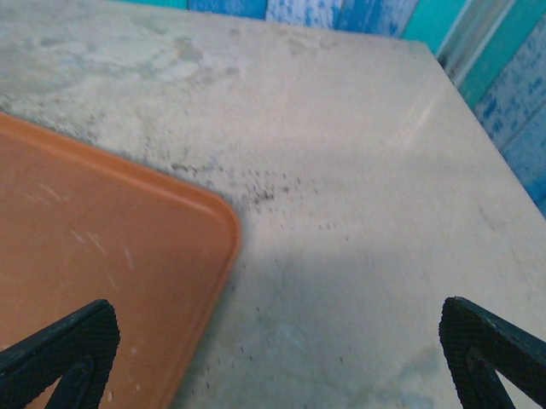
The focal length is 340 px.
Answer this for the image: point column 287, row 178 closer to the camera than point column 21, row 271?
No
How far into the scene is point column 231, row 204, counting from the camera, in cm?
About 23.3 cm
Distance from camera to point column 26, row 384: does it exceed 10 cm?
No
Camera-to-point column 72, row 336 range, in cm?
About 7.6 cm
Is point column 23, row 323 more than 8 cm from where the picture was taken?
Yes
